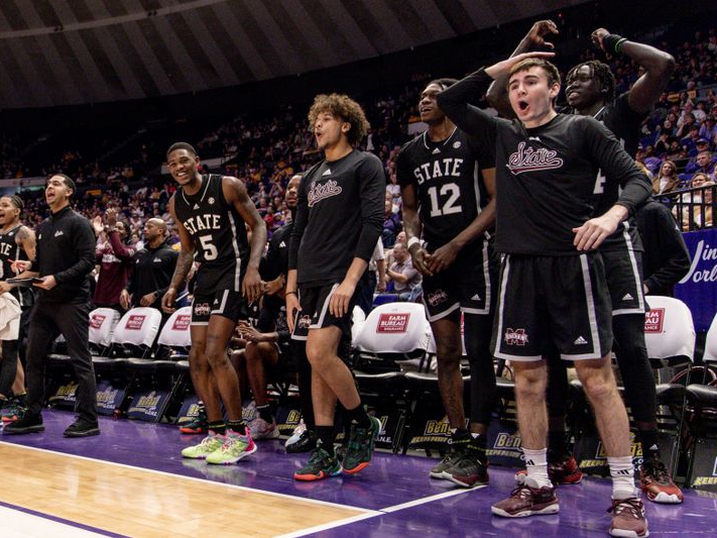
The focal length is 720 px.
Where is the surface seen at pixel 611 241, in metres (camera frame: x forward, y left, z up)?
(3.31, -1.16, 0.13)

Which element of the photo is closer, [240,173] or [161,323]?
[161,323]

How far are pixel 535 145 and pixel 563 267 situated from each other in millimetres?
545

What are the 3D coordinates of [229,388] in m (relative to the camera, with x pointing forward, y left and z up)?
(4.54, 0.82, -0.75)

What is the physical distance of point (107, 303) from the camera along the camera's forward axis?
885 cm

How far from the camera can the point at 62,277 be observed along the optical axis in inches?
214

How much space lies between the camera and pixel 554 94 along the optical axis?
10.4 feet

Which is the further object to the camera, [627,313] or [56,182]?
[56,182]

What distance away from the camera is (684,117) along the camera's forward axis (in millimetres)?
12615

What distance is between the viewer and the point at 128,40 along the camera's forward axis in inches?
871

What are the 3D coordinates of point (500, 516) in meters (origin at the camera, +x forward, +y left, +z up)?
(3.09, -0.61, -1.06)

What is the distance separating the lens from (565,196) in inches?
119

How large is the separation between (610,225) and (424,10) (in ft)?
57.2

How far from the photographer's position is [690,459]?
3750 millimetres

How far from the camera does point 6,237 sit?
6619 millimetres

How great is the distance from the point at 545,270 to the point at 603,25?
16.1 meters

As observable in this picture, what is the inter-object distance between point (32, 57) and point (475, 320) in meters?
23.6

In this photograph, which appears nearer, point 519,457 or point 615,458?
point 615,458

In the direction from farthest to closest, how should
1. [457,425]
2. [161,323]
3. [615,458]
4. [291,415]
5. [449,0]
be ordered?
[449,0]
[161,323]
[291,415]
[457,425]
[615,458]

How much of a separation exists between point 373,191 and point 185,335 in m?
3.10

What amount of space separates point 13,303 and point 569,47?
1497cm

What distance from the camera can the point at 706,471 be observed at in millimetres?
3666

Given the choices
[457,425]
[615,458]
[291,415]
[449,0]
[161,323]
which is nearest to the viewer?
[615,458]
